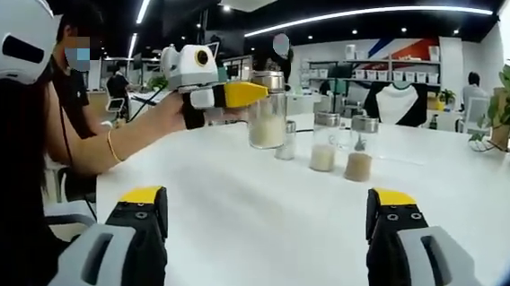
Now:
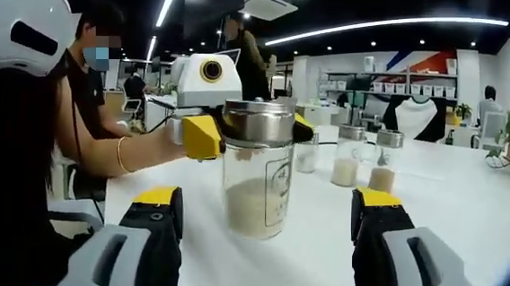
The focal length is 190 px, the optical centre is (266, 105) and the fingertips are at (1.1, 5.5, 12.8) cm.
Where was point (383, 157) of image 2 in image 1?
[361, 142]
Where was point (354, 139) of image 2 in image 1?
[329, 125]
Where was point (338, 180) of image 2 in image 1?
[316, 166]
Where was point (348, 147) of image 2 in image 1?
[325, 133]
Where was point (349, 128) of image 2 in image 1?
[324, 115]
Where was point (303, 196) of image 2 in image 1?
[283, 183]
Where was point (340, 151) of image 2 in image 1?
[317, 138]
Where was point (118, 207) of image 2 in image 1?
[109, 202]
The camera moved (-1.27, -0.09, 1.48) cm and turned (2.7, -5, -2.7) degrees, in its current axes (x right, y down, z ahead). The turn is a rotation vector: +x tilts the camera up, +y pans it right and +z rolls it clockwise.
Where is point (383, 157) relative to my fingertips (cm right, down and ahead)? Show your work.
Match in image 1: (361, 142)
Lens distortion: too large to triangulate
Estimated depth: about 28.0 cm
Right of the camera: about 20.6 cm
Down from the camera: about 9.1 cm
From the fingertips = (right, down, depth) - fingertips = (20.6, 9.1, 28.0) - (1.1, 5.5, 12.8) = (19.5, 3.6, 15.2) cm
Between the fingers? no
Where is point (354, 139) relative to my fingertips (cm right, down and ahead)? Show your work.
Match in image 1: (329, 125)
Lens distortion: small
Without the rotation = (329, 125) rotated by (-2.7, 5, 2.7) degrees = (347, 138)
Disparity in x = 347 - 354 = -7 px, too small to triangulate
Estimated depth: about 32.6 cm
Right of the camera: about 16.4 cm
Down from the camera: about 6.3 cm
From the fingertips = (right, down, depth) - fingertips = (16.4, 6.3, 32.6) - (1.1, 5.5, 12.8) = (15.3, 0.8, 19.8) cm
Between the fingers? no
